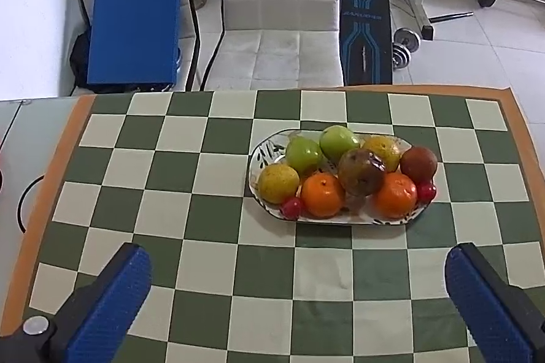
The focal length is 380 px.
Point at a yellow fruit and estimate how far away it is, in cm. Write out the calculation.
Pixel: (277, 183)
Endpoints: (267, 202), (287, 164)
Apparent size = sqrt((287 - 267)^2 + (202 - 164)^2) = 43 px
Actual size: about 6.0 cm
Distance = focal length * actual size / apparent size = 380 * 6.0 / 43 = 53.0 cm
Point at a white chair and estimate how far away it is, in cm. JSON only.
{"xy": [278, 10], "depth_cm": 123.3}
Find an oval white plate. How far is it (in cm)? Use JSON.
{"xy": [269, 151], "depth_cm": 58.7}
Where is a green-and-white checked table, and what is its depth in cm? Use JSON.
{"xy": [294, 335], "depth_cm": 43.6}
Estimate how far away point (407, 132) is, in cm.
63.8
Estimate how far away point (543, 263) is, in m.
0.482
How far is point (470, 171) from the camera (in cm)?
58.8
